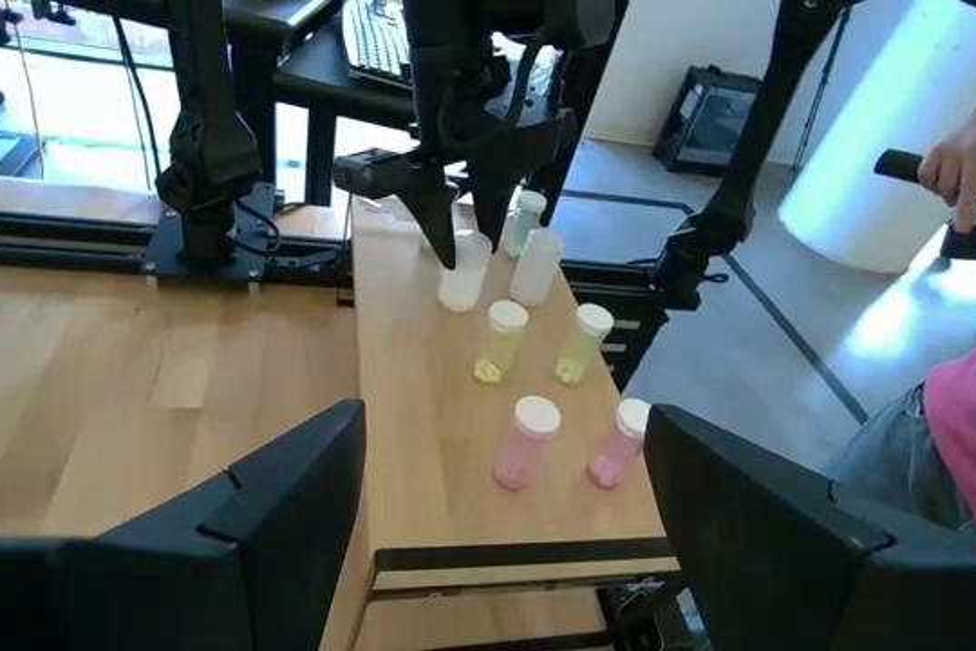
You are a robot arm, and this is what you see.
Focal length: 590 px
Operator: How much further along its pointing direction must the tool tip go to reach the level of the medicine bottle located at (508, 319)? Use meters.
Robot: 0.272 metres
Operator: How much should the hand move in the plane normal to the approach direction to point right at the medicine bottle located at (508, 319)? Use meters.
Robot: 0.024 metres to the right / 0.070 metres down
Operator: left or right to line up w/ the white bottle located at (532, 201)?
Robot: Right
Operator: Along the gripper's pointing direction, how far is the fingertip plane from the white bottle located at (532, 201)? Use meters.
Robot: 0.445 metres
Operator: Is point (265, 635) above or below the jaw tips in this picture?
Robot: Below
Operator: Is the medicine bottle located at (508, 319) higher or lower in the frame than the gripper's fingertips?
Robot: Higher
